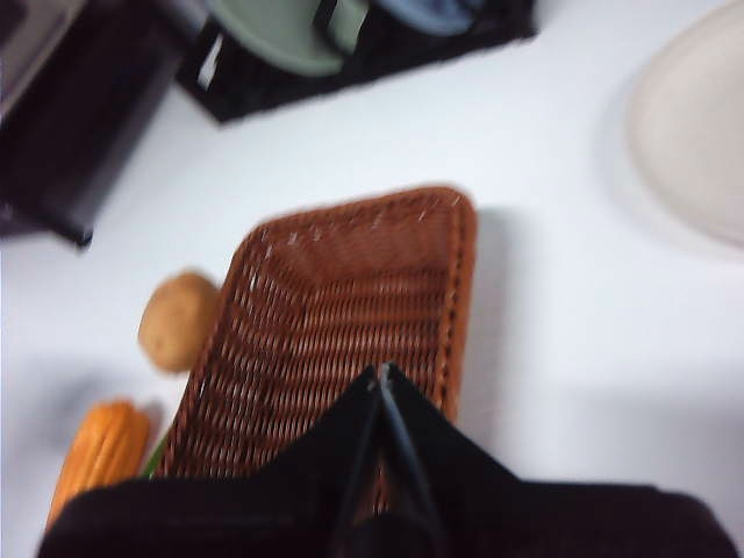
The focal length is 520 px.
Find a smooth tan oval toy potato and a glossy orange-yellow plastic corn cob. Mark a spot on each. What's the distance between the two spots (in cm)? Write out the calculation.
Smooth tan oval toy potato: at (181, 307), depth: about 42.2 cm
Glossy orange-yellow plastic corn cob: at (105, 456), depth: about 38.7 cm
Gap across the image: about 11.6 cm
Depth gap = 42.2 - 38.7 = 3.5 cm
Total distance = sqrt(gap across the image^2 + depth gap^2) = sqrt(11.6^2 + 3.5^2) = 12.1 cm
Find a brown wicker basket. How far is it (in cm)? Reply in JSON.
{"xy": [334, 291], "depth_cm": 40.9}
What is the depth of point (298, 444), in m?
0.089
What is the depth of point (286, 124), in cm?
59.5
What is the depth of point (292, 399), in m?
0.372
